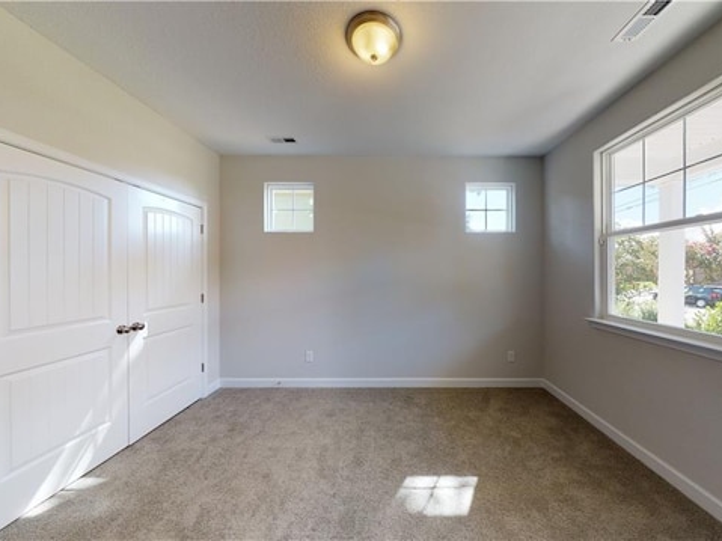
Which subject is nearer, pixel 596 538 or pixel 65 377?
pixel 596 538

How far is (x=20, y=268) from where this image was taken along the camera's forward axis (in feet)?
6.43

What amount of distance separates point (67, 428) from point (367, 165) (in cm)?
317

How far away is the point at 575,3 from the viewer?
151cm

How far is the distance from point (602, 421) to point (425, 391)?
1596mm

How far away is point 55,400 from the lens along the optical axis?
84.8 inches

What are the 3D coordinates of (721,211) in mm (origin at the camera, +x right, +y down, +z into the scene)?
(1946, -317, 1642)

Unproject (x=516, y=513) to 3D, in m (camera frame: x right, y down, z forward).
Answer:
(0.84, 1.28, 1.72)

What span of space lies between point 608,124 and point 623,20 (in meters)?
1.06

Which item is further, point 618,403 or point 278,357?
point 278,357

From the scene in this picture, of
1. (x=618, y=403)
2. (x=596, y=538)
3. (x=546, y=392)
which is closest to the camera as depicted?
(x=596, y=538)

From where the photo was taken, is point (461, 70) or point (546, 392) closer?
point (461, 70)

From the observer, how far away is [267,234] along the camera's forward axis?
3.84 metres

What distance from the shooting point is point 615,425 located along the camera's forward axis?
2347 millimetres

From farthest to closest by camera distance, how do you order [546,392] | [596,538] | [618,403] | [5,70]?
[546,392], [618,403], [5,70], [596,538]

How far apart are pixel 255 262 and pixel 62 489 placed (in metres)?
2.24

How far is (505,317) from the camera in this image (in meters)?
3.60

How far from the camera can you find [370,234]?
12.2 ft

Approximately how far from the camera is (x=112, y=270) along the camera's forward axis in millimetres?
2530

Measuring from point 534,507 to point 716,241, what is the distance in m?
1.77

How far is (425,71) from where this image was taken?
209cm

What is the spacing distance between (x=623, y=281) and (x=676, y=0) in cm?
178

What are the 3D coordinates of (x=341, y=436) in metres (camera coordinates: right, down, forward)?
(-0.12, 1.28, 2.65)
